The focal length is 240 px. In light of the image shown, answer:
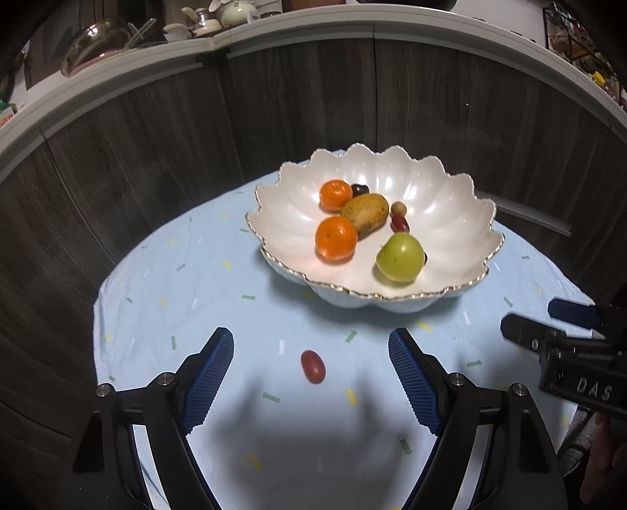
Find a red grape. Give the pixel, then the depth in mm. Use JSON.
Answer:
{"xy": [312, 366], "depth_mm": 185}

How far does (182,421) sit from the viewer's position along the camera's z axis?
0.056 m

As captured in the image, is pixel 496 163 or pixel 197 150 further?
pixel 197 150

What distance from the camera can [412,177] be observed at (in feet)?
1.051

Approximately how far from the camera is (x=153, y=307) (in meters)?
0.248

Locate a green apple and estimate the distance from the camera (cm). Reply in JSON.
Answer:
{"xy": [401, 257], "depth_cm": 20.7}

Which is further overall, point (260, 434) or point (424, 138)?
point (424, 138)

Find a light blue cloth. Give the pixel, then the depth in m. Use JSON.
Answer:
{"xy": [176, 275], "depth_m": 0.282}

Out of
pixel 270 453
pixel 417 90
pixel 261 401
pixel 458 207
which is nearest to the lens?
pixel 270 453

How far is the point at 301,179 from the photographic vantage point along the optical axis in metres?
0.323

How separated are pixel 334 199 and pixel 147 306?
0.279 m

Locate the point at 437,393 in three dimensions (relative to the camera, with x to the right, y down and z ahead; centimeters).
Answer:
(4.2, 4.2, 6.4)

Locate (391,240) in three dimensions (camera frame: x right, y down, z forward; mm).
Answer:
(75, -24, 216)

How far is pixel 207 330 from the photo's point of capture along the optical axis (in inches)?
8.90

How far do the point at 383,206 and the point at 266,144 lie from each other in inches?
16.67

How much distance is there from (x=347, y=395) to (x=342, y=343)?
49mm

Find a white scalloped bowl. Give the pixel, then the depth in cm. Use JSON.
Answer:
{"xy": [451, 220], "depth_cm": 27.3}

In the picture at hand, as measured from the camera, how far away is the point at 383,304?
0.568 feet

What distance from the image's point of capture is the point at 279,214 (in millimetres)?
289

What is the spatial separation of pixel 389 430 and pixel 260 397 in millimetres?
109

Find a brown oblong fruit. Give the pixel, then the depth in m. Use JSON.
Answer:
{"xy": [365, 215], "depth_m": 0.269}

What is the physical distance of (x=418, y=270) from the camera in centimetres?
21.2
